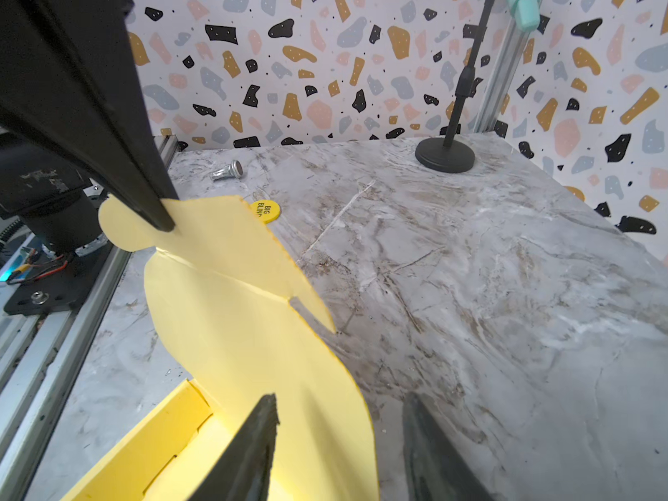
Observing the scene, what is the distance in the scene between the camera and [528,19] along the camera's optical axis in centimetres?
31.8

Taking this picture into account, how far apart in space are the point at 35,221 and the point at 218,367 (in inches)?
11.92

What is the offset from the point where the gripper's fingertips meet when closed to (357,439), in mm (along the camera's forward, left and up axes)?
(2, -7, -11)

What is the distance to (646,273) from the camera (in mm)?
362

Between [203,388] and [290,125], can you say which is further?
[290,125]

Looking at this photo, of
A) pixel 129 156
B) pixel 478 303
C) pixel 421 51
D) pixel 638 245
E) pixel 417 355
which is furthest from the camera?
pixel 421 51

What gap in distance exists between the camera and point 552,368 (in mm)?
273

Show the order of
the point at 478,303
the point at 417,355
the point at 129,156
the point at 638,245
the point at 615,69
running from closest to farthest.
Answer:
1. the point at 129,156
2. the point at 417,355
3. the point at 478,303
4. the point at 638,245
5. the point at 615,69

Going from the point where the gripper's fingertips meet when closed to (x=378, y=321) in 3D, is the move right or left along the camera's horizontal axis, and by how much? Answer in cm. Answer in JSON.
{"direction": "right", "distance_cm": 4.7}

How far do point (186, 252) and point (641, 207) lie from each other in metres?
0.608

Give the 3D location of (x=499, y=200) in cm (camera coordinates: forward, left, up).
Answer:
(46.6, -27.8, 7.9)

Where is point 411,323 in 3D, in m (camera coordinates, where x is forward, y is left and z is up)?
(0.305, -0.085, -0.074)

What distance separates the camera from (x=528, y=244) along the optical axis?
0.395 meters

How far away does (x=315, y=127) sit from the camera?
2.111ft

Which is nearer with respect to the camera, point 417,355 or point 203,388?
point 203,388

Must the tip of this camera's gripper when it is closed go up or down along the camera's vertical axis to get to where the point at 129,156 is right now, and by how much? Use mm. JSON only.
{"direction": "up", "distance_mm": 80}

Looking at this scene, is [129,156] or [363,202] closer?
[129,156]

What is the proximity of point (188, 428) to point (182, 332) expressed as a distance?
0.306ft

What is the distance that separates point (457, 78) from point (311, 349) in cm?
71.8

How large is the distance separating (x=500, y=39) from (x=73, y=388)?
861mm

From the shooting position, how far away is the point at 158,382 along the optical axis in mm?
260

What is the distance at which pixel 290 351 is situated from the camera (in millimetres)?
109

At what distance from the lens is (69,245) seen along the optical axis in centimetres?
33.9

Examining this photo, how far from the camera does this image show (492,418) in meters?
0.243

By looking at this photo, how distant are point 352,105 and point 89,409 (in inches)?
24.74

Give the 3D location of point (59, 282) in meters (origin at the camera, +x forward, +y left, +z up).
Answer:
(0.322, 0.307, -0.033)

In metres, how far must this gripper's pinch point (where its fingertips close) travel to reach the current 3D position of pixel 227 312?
0.068
